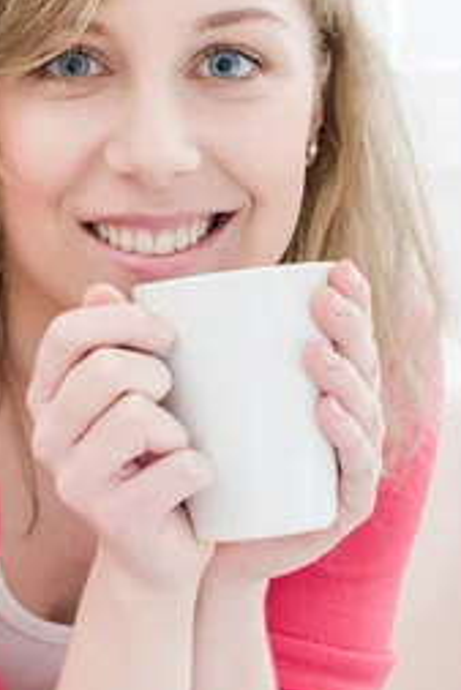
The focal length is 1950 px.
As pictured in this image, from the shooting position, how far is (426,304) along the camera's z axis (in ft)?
4.22

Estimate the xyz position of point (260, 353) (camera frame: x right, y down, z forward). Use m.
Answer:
(0.01, 0.00, 0.83)

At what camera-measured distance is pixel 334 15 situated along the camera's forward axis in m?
1.15

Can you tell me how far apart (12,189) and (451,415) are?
69cm

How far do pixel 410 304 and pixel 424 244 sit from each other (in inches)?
1.7

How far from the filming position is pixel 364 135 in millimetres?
1200

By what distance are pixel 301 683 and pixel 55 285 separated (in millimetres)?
297

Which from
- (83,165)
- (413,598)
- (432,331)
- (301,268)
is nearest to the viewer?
(301,268)

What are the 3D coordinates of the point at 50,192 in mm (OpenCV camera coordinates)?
(-95, -80, 1023)

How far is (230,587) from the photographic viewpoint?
3.48 feet

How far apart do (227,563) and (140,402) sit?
0.23 metres

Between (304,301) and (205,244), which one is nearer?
(304,301)

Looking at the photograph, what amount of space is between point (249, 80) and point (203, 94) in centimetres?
3

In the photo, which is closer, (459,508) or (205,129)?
(205,129)

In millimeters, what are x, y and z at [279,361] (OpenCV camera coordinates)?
(21, 7, 839)

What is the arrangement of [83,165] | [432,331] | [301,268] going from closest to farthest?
[301,268] < [83,165] < [432,331]

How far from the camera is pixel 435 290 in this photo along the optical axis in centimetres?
128

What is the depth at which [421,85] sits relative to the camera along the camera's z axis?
2180 mm

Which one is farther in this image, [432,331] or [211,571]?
[432,331]

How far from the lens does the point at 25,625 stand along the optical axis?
3.74 ft

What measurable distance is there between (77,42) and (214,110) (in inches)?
3.1

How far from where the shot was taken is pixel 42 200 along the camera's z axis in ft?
3.38

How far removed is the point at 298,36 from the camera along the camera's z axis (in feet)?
3.55
